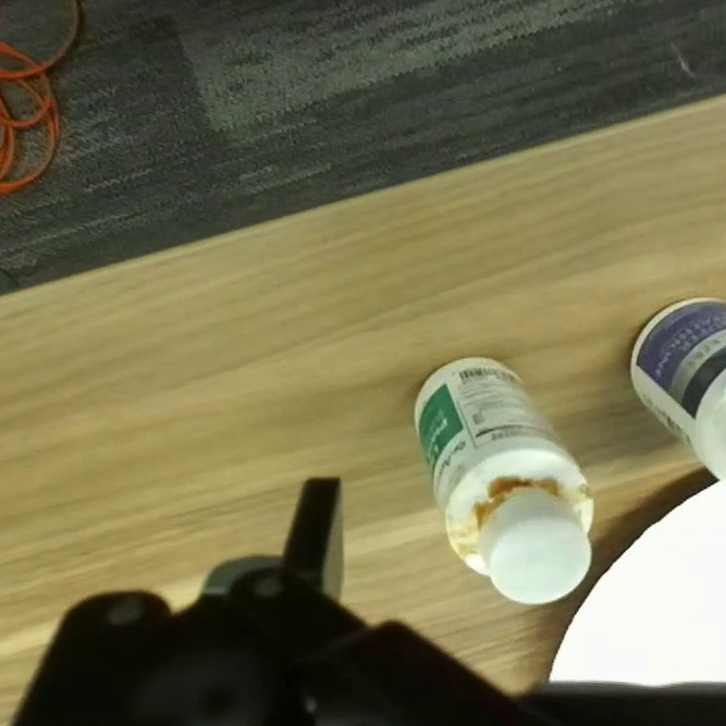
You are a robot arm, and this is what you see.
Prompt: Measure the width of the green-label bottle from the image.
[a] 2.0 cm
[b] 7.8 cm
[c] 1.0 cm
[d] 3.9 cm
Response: [d]

